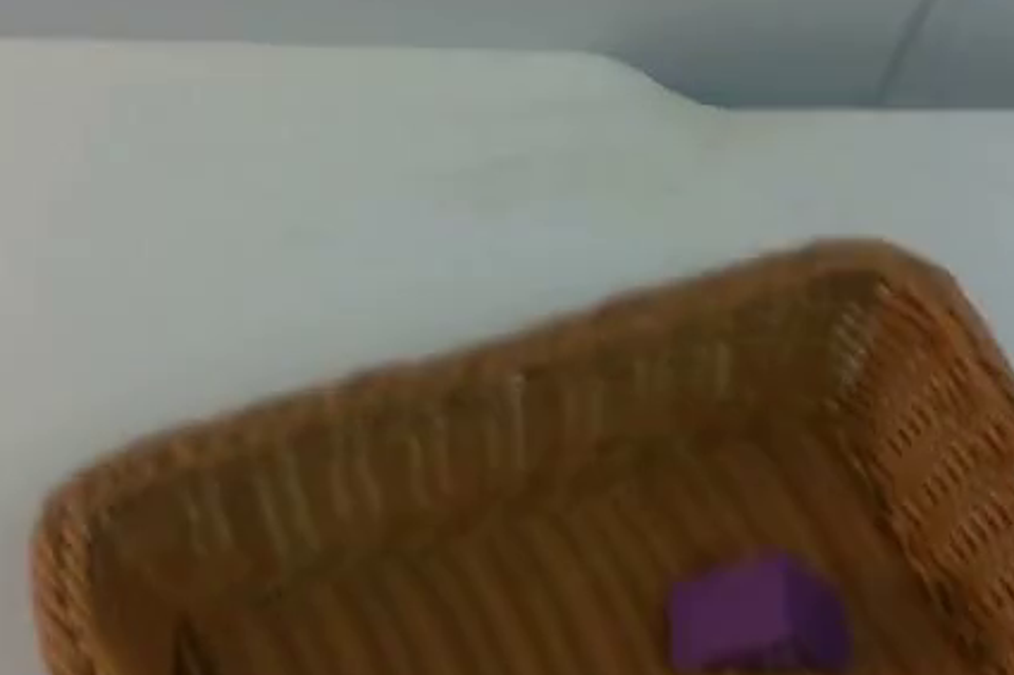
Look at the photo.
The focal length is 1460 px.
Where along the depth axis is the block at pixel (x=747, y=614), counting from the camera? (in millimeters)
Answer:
That's 464 mm.
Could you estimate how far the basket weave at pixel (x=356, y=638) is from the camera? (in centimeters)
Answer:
Maybe 46.6 cm.
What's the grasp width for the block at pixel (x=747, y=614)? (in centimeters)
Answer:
That'd be about 3.5 cm.
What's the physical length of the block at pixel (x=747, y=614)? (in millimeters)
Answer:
Roughly 59 mm at its longest.
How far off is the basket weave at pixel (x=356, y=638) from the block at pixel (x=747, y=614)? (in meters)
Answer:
Somewhere around 0.125 m.
